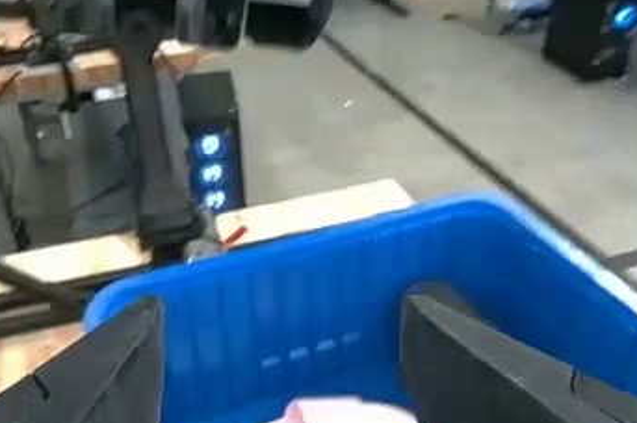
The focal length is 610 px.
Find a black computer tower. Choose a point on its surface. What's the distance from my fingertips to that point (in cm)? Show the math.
Where the fingertips would meet: pixel (298, 318), depth ≈ 10.9 cm
Black computer tower: pixel (597, 23), depth ≈ 317.1 cm
Ahead = object depth - fingertip depth = 317.1 - 10.9 = 306.2 cm
Right of the fingertips ≈ 188.2 cm
Down from the fingertips ≈ -103.8 cm
Straight-line distance = sqrt(ahead^2 + right^2 + down^2) = sqrt(306.2^2 + 188.2^2 + (-103.8)^2) = 374.1 cm
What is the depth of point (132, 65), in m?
0.674
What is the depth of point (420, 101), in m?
3.364
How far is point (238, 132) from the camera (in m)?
2.274
